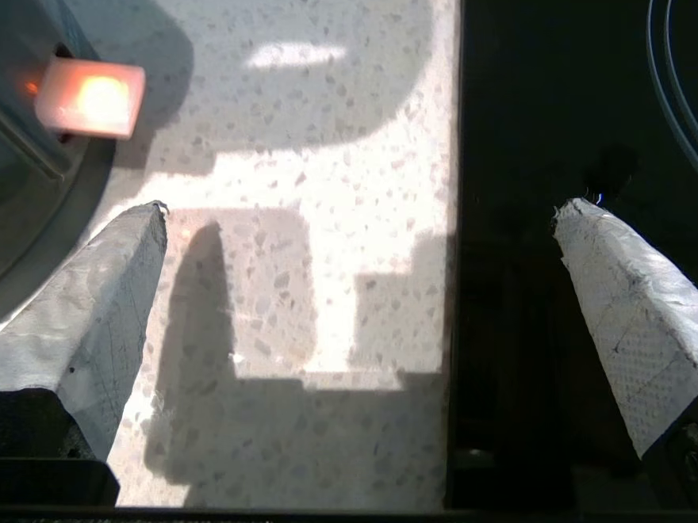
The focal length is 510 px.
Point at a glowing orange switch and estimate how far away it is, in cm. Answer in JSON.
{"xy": [91, 99], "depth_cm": 12.2}
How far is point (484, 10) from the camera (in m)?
0.184
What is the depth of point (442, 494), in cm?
12.9
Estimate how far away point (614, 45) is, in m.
0.178
